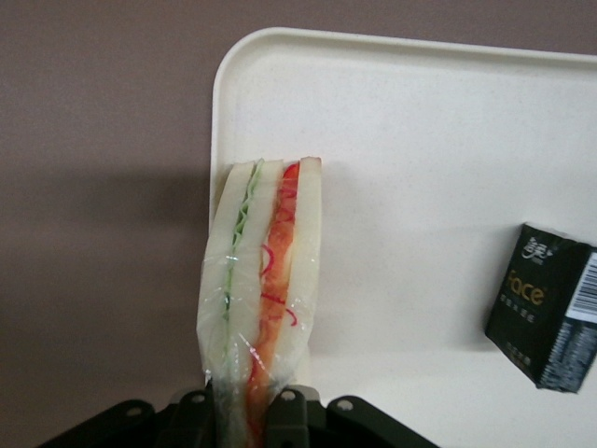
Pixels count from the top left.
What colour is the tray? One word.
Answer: White
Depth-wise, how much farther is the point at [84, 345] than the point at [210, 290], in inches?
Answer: 3.4
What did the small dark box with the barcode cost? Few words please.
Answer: Can't tell from the photo.
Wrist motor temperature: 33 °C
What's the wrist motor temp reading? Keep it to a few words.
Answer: 33 °C
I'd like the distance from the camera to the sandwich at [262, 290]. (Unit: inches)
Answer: 5.4
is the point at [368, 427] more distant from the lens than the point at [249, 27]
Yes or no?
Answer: no
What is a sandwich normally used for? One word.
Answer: Eating
